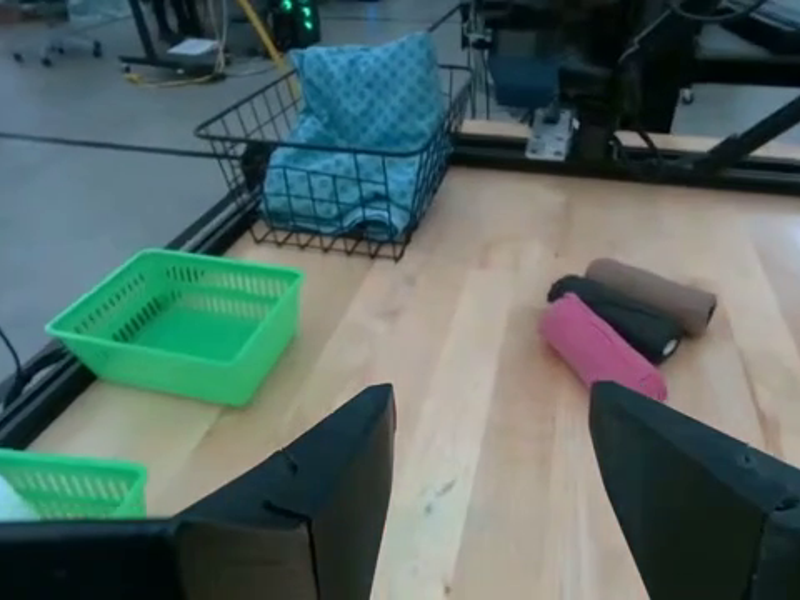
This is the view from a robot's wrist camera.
Project the fingertip-to-black knitted roll vector onto the approach axis: how long is it? Reply in plain English.
The forward distance from the fingertips along the approach axis to the black knitted roll is 27.8 cm.

State the lateral offset of the black knitted roll with respect to the gripper tips. Reply in plain English.
The lateral shift required before the jaws line up with the black knitted roll is 14.3 cm right.

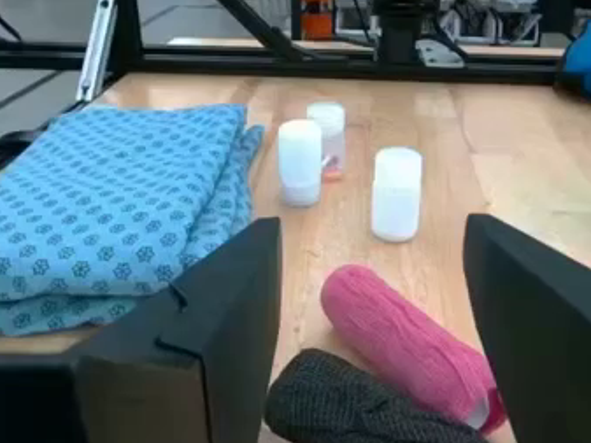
Project the fingertip-to-black knitted roll at (335, 412) vector onto the approach axis: how long is it? Reply in plain English.
The forward distance from the fingertips along the approach axis to the black knitted roll at (335, 412) is 8.6 cm.

State the lateral offset of the blue-green patterned cloth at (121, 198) with respect to the gripper tips. Reply in plain English.
The lateral shift required before the jaws line up with the blue-green patterned cloth is 13.3 cm left.

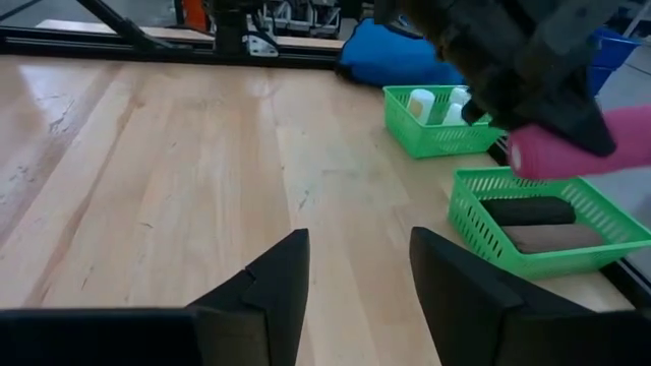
Project the fingertip-to-brown roll at (539, 238) vector onto the approach axis: how long is it? Reply in plain English.
The forward distance from the fingertips along the approach axis to the brown roll at (539, 238) is 17.5 cm.

State the lateral offset of the brown roll at (539, 238) with respect to the gripper tips. Reply in plain English.
The lateral shift required before the jaws line up with the brown roll at (539, 238) is 19.0 cm right.

